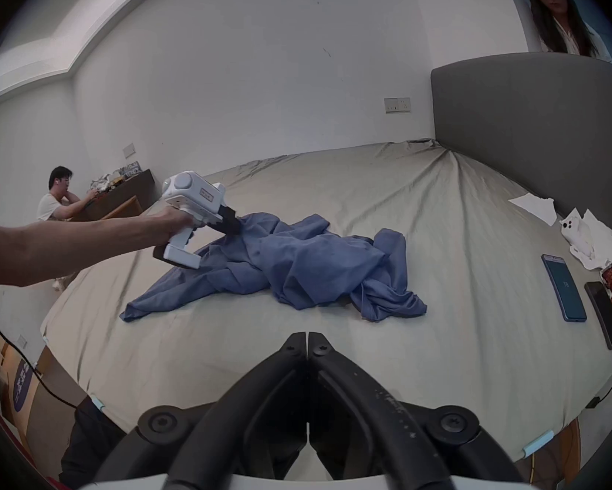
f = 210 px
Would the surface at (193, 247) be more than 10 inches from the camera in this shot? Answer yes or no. yes
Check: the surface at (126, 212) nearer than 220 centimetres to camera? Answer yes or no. yes
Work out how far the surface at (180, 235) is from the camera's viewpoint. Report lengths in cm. Somewhere near 35.2 centimetres.
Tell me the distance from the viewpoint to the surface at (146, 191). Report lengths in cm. Roughly 143.7 centimetres from the viewpoint.
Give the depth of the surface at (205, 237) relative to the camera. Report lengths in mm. Roughly 588 millimetres.
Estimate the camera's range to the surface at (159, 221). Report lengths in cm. About 31.0 centimetres.
